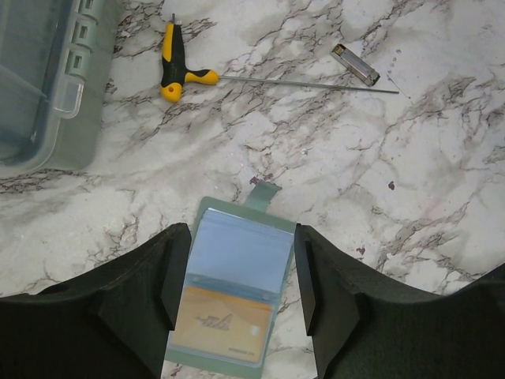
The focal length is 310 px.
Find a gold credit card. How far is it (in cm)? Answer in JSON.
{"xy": [219, 324], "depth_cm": 29.2}
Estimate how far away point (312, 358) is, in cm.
31.6
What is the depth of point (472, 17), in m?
0.368
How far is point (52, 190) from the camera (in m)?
0.290
